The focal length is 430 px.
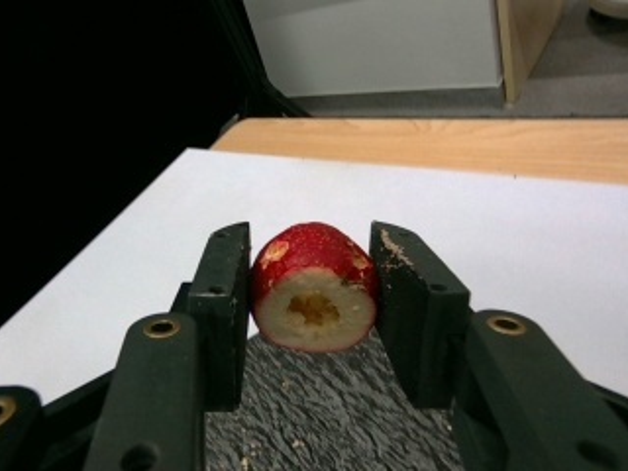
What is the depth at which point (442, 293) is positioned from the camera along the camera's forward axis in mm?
73

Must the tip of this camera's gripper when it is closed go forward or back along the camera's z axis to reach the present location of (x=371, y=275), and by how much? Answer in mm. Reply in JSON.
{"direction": "back", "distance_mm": 20}

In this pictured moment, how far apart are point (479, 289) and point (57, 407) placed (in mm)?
249

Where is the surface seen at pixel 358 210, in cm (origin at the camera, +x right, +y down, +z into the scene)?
(3.6, -2.0, 35.8)

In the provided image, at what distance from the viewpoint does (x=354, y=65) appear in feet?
5.35

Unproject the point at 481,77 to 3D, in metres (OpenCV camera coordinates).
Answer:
(0.559, -0.530, 1.469)

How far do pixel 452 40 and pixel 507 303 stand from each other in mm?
1396

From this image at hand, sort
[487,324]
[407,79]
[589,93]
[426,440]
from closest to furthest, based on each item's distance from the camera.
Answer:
[487,324]
[426,440]
[589,93]
[407,79]

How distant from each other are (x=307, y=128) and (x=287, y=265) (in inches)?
18.43

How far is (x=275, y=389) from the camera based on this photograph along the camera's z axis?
0.25 metres

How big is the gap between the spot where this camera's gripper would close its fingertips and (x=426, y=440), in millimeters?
137

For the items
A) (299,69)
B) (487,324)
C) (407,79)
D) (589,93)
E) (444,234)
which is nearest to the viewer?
(487,324)

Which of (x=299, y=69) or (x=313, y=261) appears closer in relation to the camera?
(x=313, y=261)

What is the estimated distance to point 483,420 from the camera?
65 millimetres

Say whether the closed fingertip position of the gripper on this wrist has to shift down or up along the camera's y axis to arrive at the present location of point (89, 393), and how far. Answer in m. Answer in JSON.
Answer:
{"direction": "down", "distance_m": 0.017}

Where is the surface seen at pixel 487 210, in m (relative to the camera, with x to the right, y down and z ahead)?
(0.121, -0.017, 0.308)

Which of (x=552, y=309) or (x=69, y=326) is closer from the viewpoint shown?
(x=552, y=309)

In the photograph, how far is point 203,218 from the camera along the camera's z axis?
0.44 metres

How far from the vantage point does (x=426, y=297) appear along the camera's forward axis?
0.07 meters

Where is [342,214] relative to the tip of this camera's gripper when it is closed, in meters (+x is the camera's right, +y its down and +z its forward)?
(0.023, -0.024, 0.249)

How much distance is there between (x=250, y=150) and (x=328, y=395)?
375mm

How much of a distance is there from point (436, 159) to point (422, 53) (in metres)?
1.26

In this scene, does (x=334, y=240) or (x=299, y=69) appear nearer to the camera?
(x=334, y=240)

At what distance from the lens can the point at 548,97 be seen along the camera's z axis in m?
1.43

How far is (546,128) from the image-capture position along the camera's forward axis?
379mm

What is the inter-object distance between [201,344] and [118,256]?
42.5 centimetres

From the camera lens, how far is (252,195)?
435 mm
